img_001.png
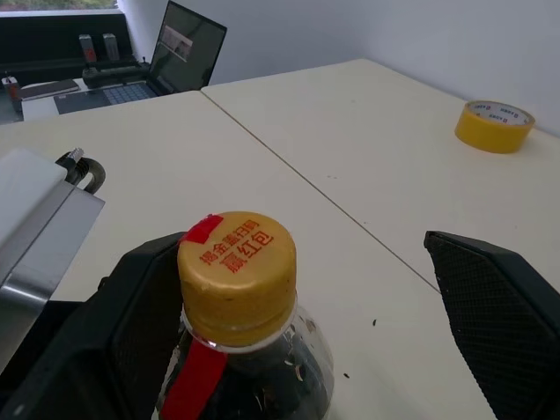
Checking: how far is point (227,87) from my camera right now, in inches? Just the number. 24.4
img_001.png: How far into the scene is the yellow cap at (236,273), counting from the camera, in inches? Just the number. 3.0
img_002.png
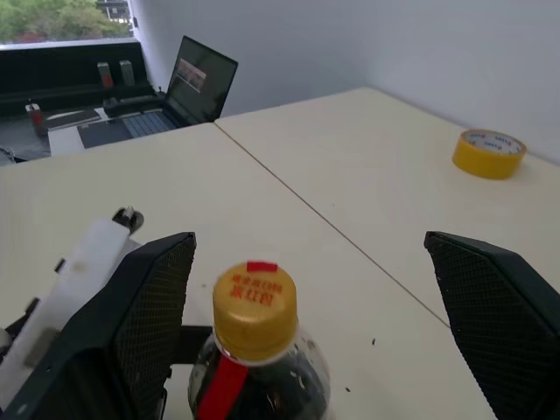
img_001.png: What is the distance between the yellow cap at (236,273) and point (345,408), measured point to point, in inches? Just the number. 6.9
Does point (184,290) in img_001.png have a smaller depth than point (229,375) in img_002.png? yes
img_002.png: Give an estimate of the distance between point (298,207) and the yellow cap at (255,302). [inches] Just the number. 12.8
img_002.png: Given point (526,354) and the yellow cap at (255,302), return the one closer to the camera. point (526,354)
